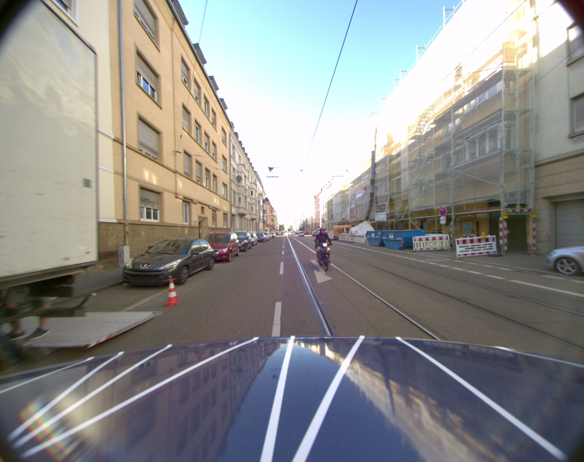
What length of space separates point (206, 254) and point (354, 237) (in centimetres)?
1985

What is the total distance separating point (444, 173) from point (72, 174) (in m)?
18.0

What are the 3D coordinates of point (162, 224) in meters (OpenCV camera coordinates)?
(-7.59, -0.51, 11.89)

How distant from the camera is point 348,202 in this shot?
42.2m

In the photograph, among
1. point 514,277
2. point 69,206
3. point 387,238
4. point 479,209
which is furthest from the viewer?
point 387,238

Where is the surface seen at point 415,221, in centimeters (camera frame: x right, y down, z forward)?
(1221, -121, 2040)

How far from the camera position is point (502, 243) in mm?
10360

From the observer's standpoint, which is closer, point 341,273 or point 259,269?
point 341,273

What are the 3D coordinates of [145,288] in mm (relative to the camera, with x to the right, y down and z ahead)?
(-4113, 1525, 5711)

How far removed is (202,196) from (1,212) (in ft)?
54.5

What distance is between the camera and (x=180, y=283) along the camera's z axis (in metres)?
6.39

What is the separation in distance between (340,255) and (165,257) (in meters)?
10.0

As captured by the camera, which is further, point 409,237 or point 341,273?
point 409,237

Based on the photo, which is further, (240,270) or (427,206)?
(427,206)

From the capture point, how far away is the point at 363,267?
910 centimetres

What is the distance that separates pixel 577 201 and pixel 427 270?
27.2ft

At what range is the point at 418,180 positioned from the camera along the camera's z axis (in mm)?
17211

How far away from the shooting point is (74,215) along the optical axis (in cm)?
241

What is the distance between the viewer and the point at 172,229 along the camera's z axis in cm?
1281

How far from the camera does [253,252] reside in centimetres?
1736

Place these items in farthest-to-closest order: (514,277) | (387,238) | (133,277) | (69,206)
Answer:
(387,238)
(514,277)
(133,277)
(69,206)

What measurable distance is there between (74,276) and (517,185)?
53.3 ft

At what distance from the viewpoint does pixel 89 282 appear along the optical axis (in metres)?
2.68
